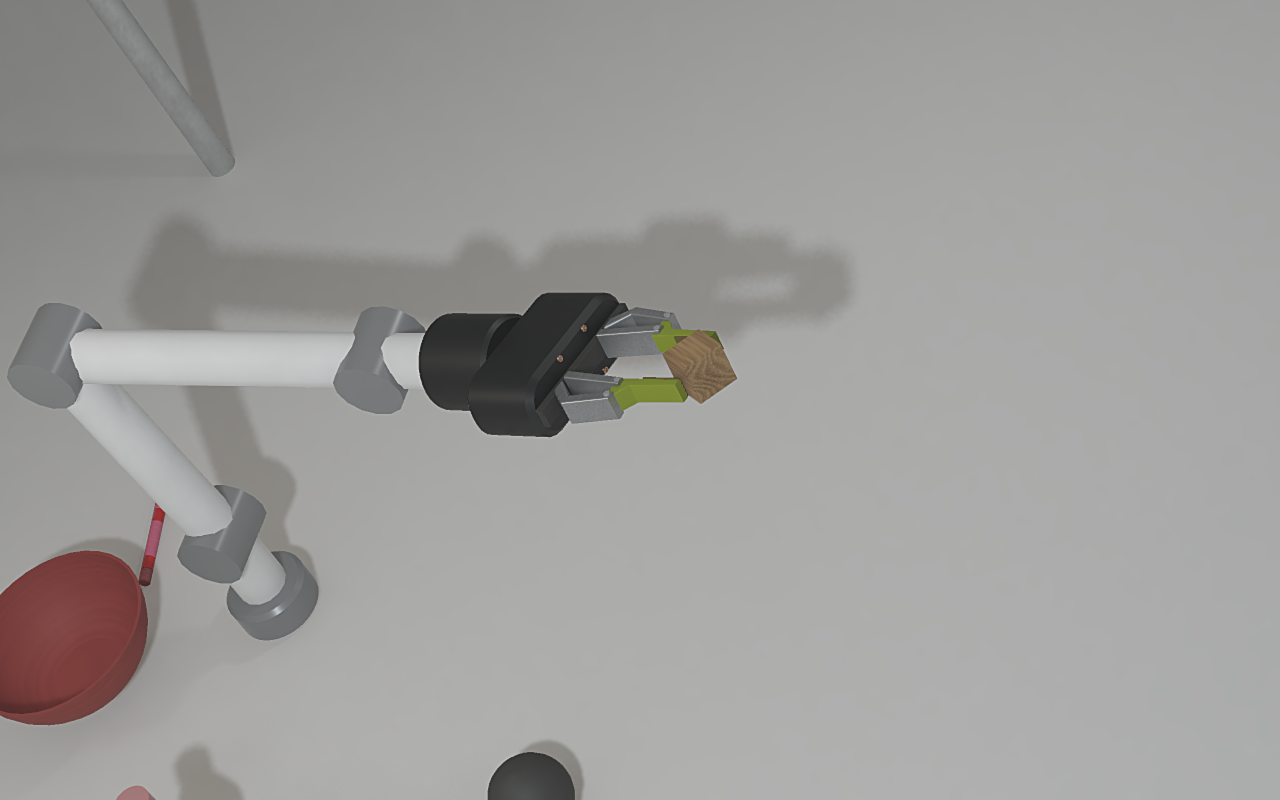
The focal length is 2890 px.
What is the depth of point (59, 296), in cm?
284.5
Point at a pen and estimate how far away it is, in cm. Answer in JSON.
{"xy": [151, 546], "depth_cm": 255.7}
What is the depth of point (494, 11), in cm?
286.2
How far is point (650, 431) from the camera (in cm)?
242.6
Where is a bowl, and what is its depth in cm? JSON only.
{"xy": [69, 637], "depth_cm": 252.9}
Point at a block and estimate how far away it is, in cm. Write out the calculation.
Location: (700, 365)
Edge pixels: (683, 340), (718, 391)
Span in the image = √((718 - 683)² + (391 - 340)²) = 62 px
True span ≈ 4.3 cm
Distance = focal length · true span / span in the image = 2890 · 4.3 / 62 = 200.4 cm
